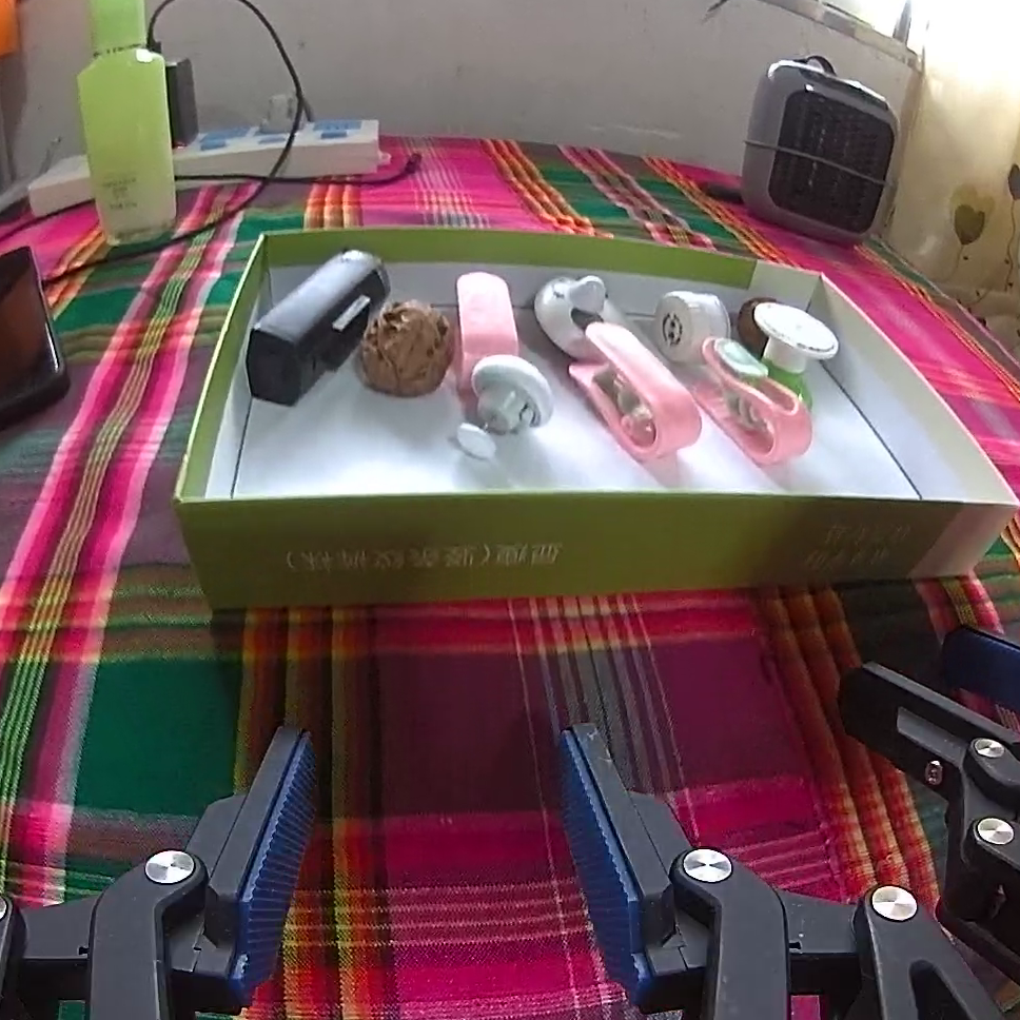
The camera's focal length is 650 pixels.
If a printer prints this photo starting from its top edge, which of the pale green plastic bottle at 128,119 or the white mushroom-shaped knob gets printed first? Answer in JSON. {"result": "the pale green plastic bottle"}
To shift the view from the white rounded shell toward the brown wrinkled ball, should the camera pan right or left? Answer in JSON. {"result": "left"}
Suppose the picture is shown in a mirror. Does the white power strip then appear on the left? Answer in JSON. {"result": "no"}
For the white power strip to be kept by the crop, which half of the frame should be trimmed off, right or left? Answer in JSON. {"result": "right"}
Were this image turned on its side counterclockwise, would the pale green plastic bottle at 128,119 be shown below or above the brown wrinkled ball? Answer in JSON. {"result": "below"}
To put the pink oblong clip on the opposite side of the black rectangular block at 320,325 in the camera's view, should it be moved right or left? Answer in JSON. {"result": "left"}
